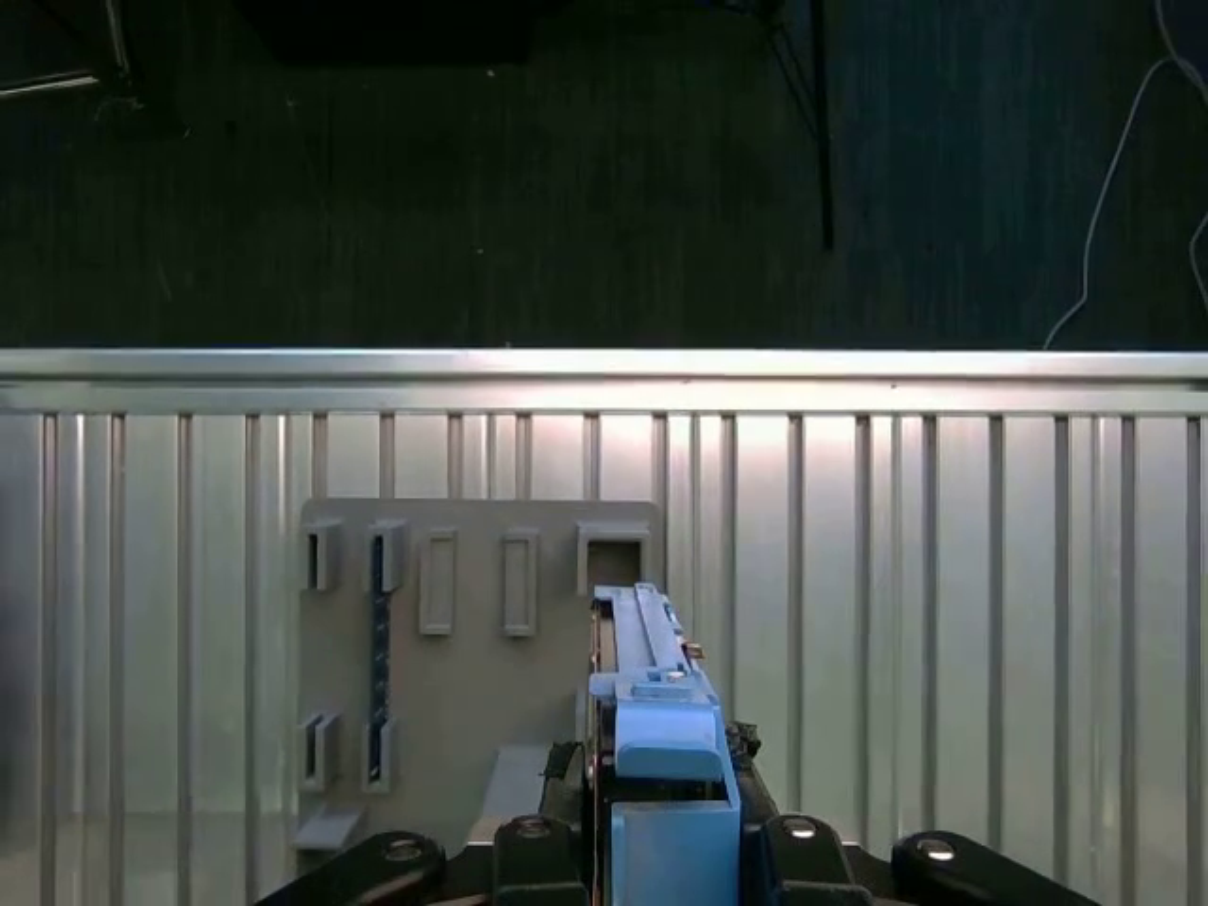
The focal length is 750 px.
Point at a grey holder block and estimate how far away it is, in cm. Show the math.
Pixel: (521, 542)
Edge pixels: (520, 529), (520, 637)
Span in pixels = 637 - 529 = 108 px
Actual span ≈ 6.0 cm
Distance = focal length × actual span / span in pixels = 750 × 6.0 / 108 = 41.7 cm
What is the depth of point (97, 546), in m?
0.43
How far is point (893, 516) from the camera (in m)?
0.44
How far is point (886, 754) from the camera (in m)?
0.43
